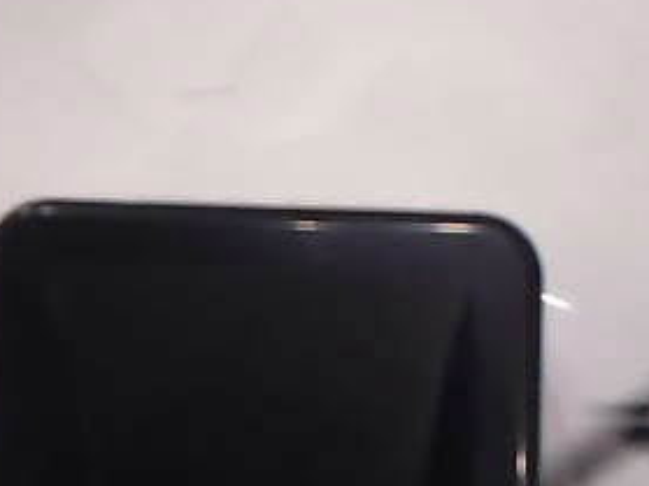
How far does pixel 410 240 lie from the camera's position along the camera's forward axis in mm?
94

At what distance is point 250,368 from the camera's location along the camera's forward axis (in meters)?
0.091

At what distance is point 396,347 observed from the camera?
0.093 metres

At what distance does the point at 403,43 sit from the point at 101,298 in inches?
2.16

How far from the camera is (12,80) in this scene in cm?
14.3

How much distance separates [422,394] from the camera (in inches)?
3.62

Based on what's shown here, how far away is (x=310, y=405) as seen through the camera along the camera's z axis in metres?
0.090

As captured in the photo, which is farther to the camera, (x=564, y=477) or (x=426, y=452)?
(x=564, y=477)

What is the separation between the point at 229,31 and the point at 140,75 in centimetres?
1.3

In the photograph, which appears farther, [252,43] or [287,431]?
[252,43]

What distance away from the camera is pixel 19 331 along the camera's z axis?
0.090 meters

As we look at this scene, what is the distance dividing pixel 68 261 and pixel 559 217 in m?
0.057

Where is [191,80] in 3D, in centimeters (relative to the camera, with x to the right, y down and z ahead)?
(-1.6, -2.0, 13.5)

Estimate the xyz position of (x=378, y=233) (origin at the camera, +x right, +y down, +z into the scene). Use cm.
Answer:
(0.5, -0.1, 9.4)

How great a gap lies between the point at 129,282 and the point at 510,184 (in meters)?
0.050

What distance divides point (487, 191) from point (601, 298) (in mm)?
18

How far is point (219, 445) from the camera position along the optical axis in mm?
89

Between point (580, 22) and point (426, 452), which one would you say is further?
point (580, 22)

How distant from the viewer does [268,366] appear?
0.091m

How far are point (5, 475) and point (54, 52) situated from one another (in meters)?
0.069

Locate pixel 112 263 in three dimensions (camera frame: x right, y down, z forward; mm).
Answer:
(-18, 2, 92)
